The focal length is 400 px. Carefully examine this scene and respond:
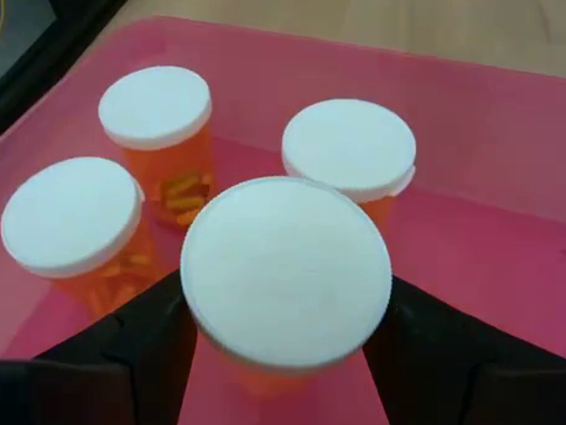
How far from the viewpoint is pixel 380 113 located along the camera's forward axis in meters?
0.152

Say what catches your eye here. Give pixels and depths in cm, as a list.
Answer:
- pill bottle (285, 274): 9.5 cm

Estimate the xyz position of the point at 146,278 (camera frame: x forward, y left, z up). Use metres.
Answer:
(0.147, 0.052, -0.025)

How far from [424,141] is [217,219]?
0.441 ft

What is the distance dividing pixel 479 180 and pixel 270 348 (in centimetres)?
15.9

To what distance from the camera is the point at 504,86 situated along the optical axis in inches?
6.54

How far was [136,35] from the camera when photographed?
0.193 metres

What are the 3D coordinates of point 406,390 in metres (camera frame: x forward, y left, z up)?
(0.079, -0.024, -0.034)

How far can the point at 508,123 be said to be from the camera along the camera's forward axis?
0.583 feet

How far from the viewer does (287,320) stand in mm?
89

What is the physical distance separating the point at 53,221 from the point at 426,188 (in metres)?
0.175

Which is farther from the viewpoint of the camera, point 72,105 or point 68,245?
point 72,105

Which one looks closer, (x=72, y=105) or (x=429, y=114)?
(x=72, y=105)

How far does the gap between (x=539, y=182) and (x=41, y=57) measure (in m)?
0.308

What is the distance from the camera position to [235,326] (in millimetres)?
87

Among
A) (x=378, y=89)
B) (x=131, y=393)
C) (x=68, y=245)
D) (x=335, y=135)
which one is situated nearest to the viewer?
(x=131, y=393)

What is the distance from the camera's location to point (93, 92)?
0.172 m

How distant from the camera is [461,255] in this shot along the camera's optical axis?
0.630 feet
